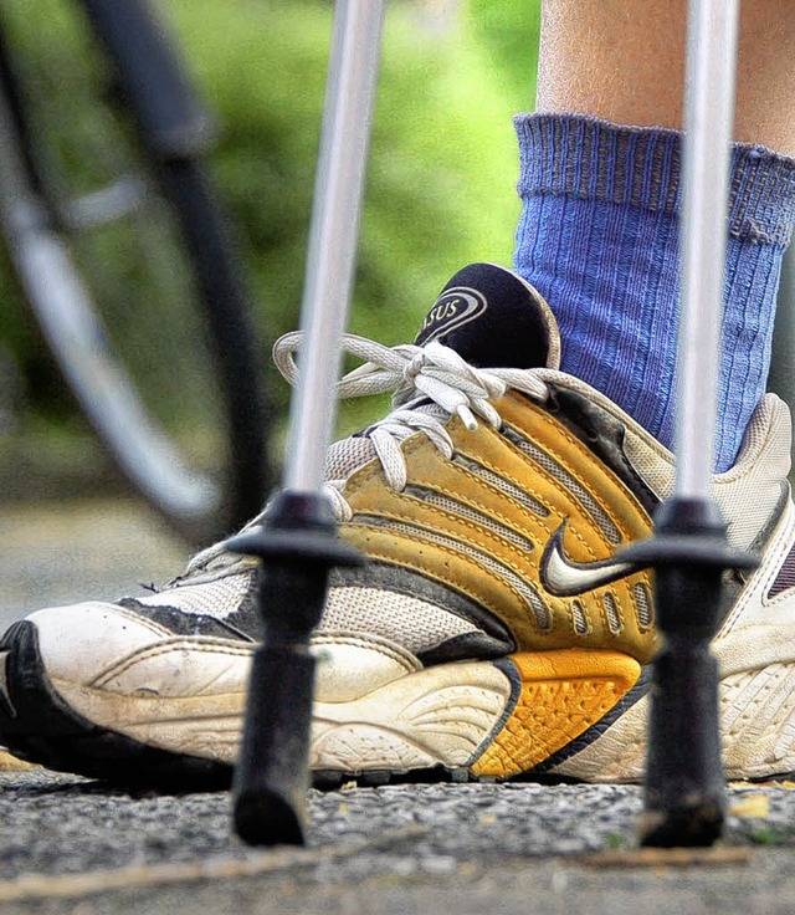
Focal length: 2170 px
From the black pole tip at x=683, y=826, how far is the nike swoosh logo at x=576, y=572?
(A) 233 mm
(B) 133 mm
(C) 76 mm
(A)
Could you tell me how far apart the shoe tongue at x=493, y=321 and point x=647, y=202 really are?
(A) 80 mm
(B) 50 mm
(C) 129 mm
(D) 209 mm
(A)
How far is the black pole tip at x=683, y=826 from where the picture was taken?
(A) 607 mm
(B) 307 mm
(A)
Which one is farther, camera-wise: the nike swoosh logo or point x=714, y=9?
(A) point x=714, y=9
(B) the nike swoosh logo
(B)
What's the camera depth reading for the shoe tongue?
(A) 850 mm
(B) 1857 mm
(C) 389 mm
(A)
I want to know how far point x=621, y=15 is from the camera.
(A) 1253 mm
(B) 891 mm
(B)
What distance separates point x=647, y=202 from the camera?
(A) 864 mm
(B) 602 mm
(A)
Straight-line distance, point x=714, y=9 to point x=518, y=441?
(A) 430 mm
(B) 804 mm
(C) 230 mm
(C)
